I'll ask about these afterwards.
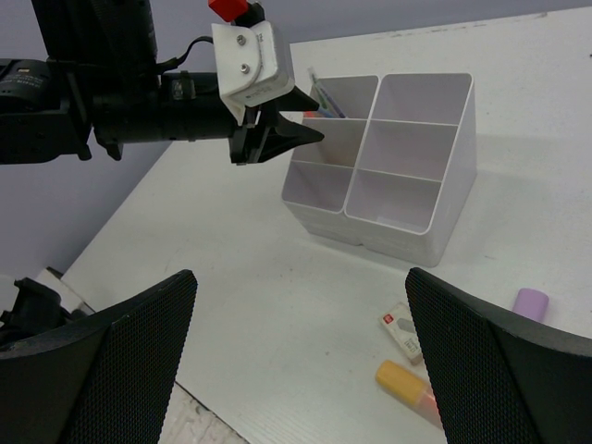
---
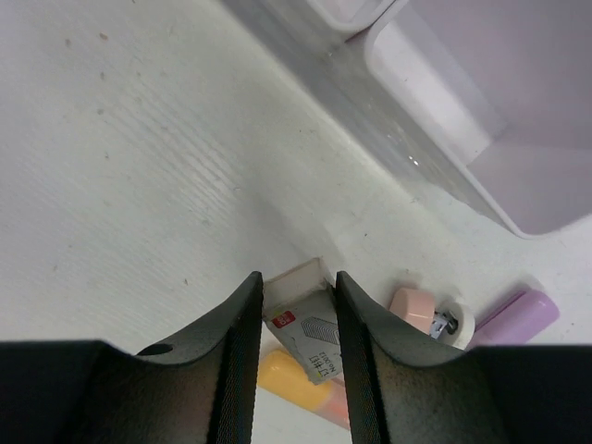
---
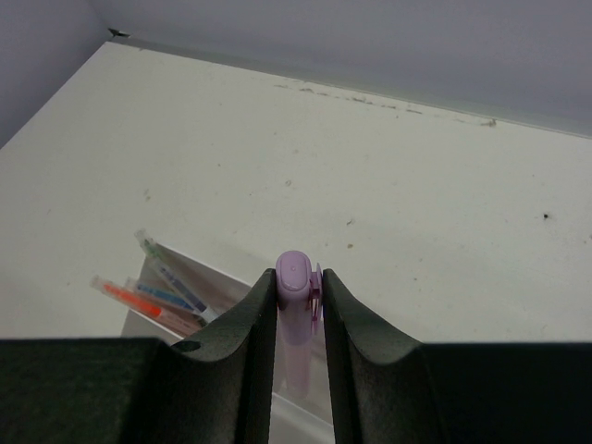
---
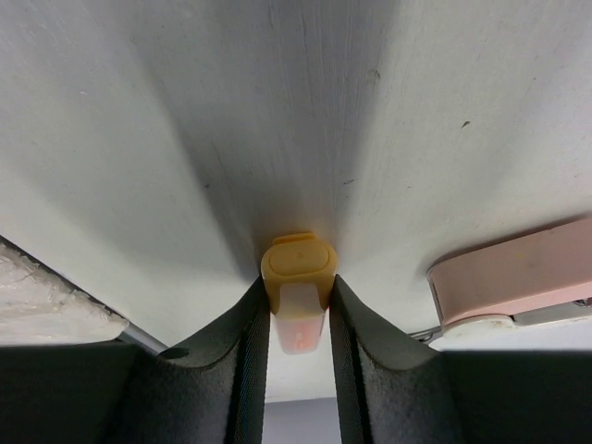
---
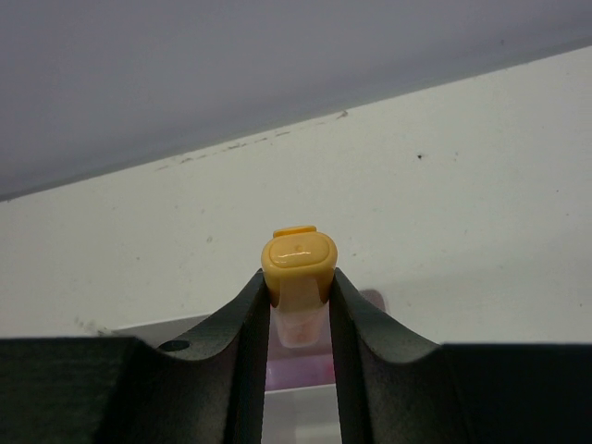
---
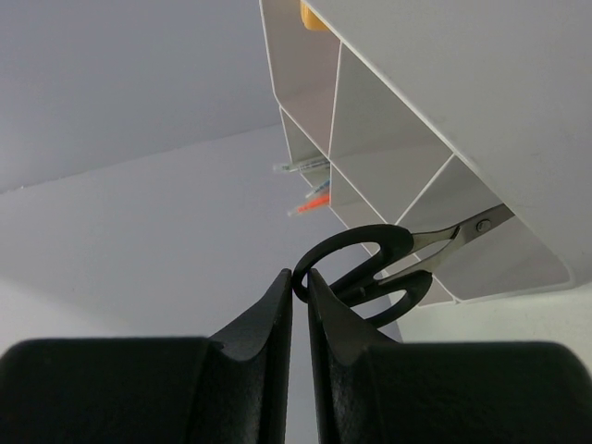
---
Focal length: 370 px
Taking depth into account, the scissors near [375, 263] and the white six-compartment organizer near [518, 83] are 3.0 inches apart.
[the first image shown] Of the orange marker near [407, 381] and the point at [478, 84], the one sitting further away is the point at [478, 84].
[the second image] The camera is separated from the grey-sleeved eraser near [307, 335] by 5.8 inches.
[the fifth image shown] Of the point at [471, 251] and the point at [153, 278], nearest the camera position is the point at [471, 251].
